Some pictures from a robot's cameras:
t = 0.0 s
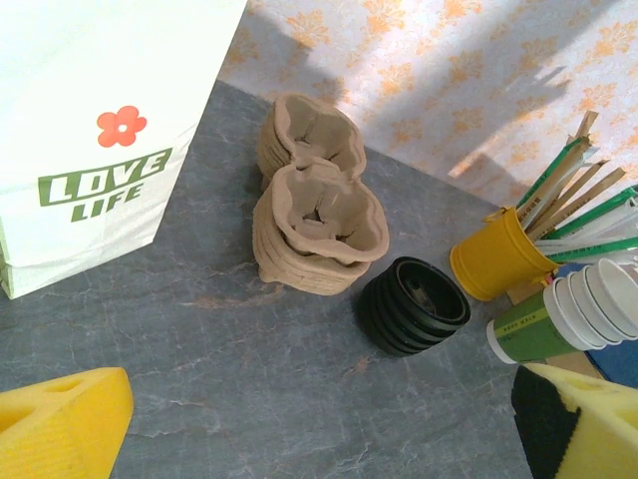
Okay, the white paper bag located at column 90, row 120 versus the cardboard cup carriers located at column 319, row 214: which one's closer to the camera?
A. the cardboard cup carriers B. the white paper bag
B. the white paper bag
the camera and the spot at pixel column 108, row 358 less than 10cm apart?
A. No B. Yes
A. No
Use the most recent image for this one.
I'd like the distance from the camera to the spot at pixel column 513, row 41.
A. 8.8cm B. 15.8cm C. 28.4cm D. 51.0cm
D. 51.0cm
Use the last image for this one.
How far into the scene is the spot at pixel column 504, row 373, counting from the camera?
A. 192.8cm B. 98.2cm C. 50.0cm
C. 50.0cm
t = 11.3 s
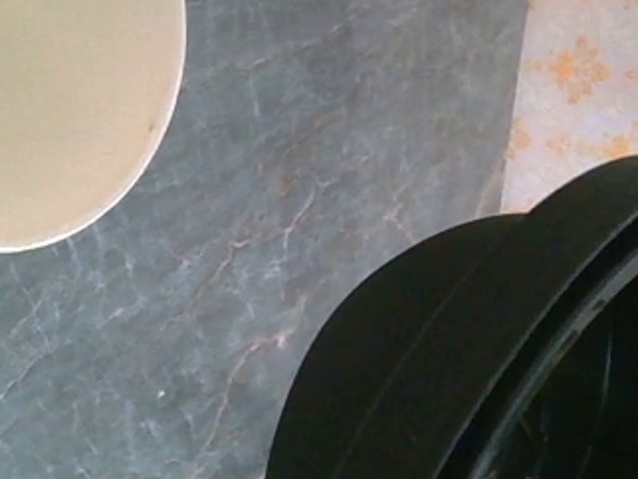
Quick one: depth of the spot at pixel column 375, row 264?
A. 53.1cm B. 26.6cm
A. 53.1cm
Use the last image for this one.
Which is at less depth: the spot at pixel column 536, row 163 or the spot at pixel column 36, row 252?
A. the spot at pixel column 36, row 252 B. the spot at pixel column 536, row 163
A. the spot at pixel column 36, row 252
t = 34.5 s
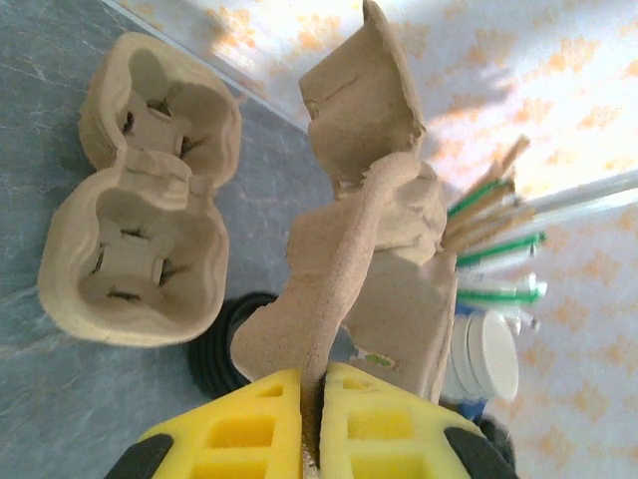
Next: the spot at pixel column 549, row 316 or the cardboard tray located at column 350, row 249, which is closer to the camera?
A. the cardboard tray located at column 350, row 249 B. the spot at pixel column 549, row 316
A. the cardboard tray located at column 350, row 249
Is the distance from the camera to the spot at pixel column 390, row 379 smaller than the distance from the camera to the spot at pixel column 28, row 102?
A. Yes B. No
A. Yes
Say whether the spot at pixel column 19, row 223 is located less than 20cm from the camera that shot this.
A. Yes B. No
B. No
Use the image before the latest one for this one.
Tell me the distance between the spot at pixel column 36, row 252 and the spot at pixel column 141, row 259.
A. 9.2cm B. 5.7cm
B. 5.7cm
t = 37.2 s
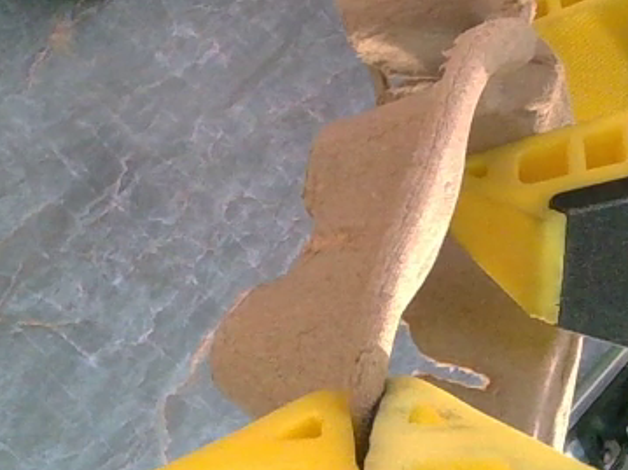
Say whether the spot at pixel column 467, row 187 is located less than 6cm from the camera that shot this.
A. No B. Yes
A. No
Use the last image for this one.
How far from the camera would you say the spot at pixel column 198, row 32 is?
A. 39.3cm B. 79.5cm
A. 39.3cm
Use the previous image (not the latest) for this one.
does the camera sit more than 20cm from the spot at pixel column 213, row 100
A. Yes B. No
A. Yes
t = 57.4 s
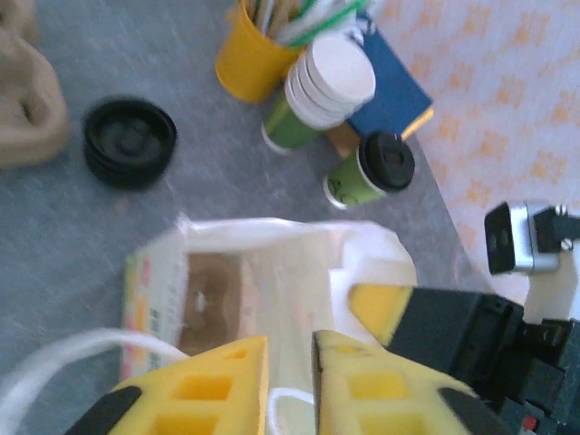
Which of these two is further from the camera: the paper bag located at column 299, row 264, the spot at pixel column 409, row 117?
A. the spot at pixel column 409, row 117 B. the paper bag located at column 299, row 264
A. the spot at pixel column 409, row 117
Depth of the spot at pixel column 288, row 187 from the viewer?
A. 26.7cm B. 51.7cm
B. 51.7cm
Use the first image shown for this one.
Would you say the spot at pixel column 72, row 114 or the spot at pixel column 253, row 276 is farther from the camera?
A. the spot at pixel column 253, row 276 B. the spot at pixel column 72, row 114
A. the spot at pixel column 253, row 276
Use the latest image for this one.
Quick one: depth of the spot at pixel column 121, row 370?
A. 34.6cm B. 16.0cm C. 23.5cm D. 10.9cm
A. 34.6cm
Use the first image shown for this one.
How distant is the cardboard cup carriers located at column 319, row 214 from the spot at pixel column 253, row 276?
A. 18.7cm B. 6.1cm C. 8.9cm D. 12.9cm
C. 8.9cm
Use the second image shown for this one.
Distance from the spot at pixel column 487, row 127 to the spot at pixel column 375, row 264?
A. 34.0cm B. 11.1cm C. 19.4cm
C. 19.4cm
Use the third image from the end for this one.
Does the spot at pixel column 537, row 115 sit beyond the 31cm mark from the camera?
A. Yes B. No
A. Yes
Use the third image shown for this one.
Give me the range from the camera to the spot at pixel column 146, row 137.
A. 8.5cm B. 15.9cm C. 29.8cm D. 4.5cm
C. 29.8cm
